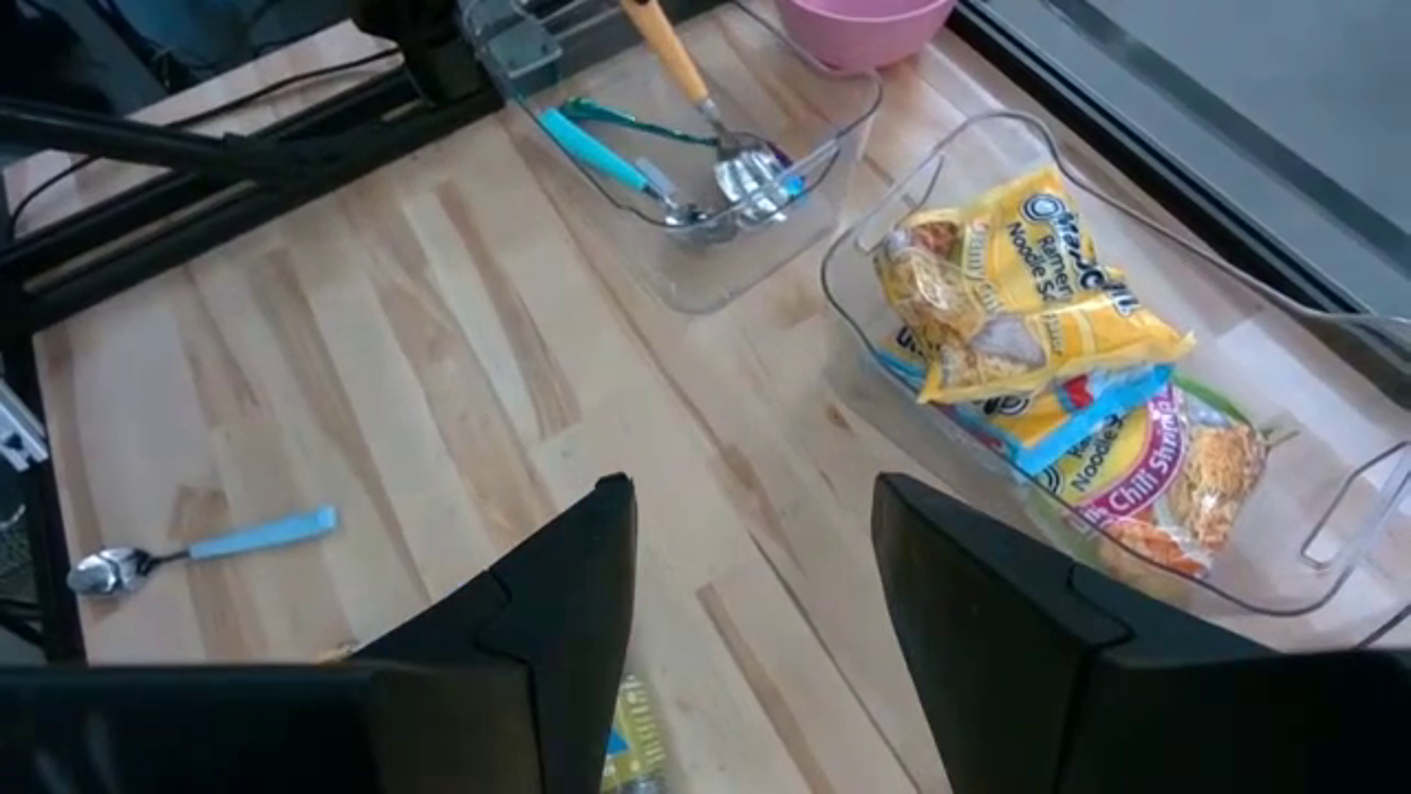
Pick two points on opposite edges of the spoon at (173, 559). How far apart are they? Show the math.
Real size: about 15.4 cm
Opposite edges: (67, 580), (333, 528)
Apparent size = sqrt((333 - 67)^2 + (580 - 528)^2) = 271 px
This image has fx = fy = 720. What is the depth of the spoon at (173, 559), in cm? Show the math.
Depth = focal length * real size / apparent size = 720 * 15.4 / 271 = 40.9 cm
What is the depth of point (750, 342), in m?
0.464
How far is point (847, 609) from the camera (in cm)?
38.7
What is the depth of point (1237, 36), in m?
1.739
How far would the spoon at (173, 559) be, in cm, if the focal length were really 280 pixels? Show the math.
Depth = focal length * real size / apparent size = 280 * 15.4 / 271 = 15.9 cm
